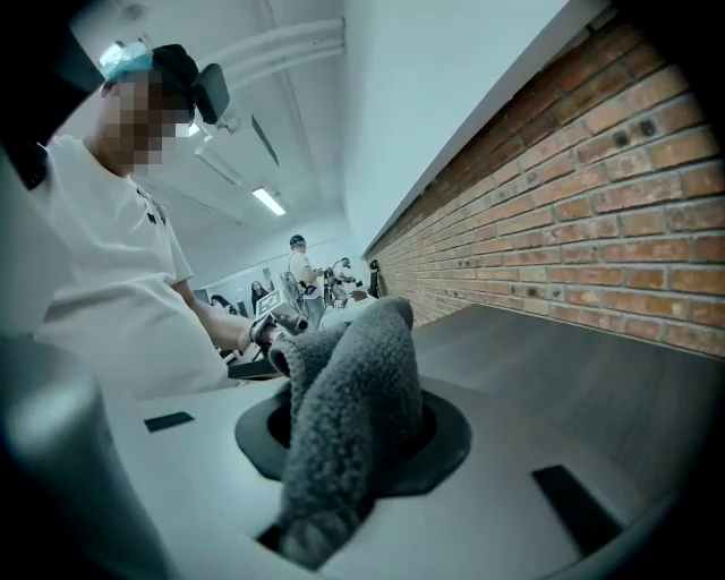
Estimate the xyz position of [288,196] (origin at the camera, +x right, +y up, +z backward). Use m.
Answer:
(-1.598, 2.018, -3.416)

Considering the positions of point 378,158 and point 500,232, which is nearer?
point 500,232

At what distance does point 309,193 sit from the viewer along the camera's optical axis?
355.2cm

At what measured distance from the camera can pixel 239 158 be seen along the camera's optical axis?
5.917 feet

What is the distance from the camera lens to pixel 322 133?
1929 millimetres

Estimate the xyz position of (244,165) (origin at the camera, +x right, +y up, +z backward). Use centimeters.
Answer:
(-177.1, 185.2, -200.4)

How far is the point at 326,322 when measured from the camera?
5.428 ft

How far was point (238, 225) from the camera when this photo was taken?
13.416ft

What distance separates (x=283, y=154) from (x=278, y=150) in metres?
0.149

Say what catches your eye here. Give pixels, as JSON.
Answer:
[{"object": "cloth", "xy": [346, 397]}]

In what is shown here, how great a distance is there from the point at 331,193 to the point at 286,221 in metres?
1.504

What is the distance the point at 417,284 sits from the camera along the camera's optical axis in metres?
1.568

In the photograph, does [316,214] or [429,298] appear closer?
[429,298]

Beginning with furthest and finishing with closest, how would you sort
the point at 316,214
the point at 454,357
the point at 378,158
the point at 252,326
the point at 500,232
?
1. the point at 316,214
2. the point at 378,158
3. the point at 500,232
4. the point at 454,357
5. the point at 252,326

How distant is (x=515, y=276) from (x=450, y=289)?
1.676ft

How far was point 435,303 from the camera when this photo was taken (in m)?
1.290

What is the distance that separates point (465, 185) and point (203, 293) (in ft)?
19.831

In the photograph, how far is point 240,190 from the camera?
2.580 metres
